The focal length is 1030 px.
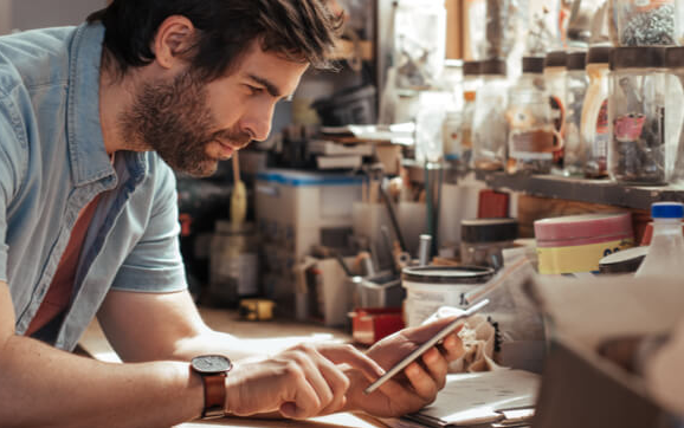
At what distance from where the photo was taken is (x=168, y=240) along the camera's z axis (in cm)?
173

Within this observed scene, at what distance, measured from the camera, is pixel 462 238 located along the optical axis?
2082 mm

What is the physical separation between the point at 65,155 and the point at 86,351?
765 mm

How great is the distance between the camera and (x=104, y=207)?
1.57 m

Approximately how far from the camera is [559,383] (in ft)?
2.26

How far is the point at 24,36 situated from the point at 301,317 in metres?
1.19

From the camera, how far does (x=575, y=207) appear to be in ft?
6.18

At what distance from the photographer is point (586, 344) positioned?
635 millimetres

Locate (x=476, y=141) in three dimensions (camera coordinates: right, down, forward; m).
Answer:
(0.29, -0.16, 2.25)

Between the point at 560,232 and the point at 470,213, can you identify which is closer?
the point at 560,232

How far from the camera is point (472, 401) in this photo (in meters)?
1.46

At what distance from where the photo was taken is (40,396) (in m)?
1.20

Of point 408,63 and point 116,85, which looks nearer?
point 116,85

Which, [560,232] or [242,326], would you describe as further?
[242,326]

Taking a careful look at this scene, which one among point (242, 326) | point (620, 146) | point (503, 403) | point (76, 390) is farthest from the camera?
point (242, 326)

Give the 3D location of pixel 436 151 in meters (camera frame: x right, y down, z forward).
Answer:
(0.23, -0.15, 2.47)

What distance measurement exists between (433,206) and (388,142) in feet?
0.81

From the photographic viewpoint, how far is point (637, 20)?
5.37 feet

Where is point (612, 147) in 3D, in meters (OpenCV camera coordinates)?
(0.46, -0.11, 1.72)

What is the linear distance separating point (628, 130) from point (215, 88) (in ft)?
2.27

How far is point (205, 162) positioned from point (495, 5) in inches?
37.0

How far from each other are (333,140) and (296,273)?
379mm

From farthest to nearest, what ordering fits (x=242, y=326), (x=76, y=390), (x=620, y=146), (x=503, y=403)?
(x=242, y=326) → (x=620, y=146) → (x=503, y=403) → (x=76, y=390)
